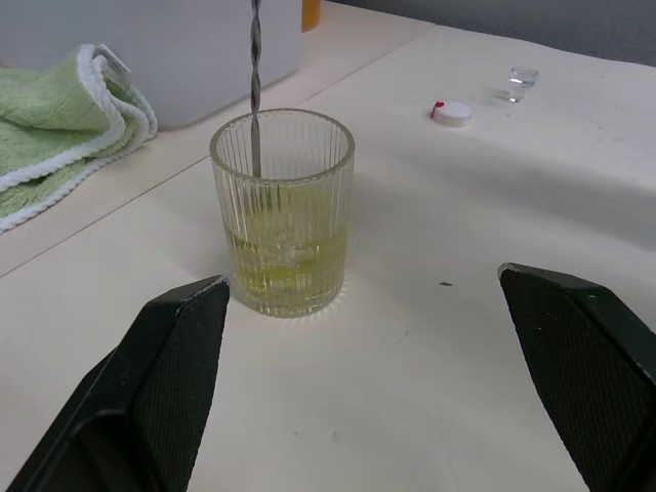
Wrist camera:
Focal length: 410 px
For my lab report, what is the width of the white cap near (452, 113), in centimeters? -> 4 cm.
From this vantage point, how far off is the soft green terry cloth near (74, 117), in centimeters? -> 29 cm.
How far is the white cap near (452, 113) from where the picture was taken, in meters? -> 0.39 m.
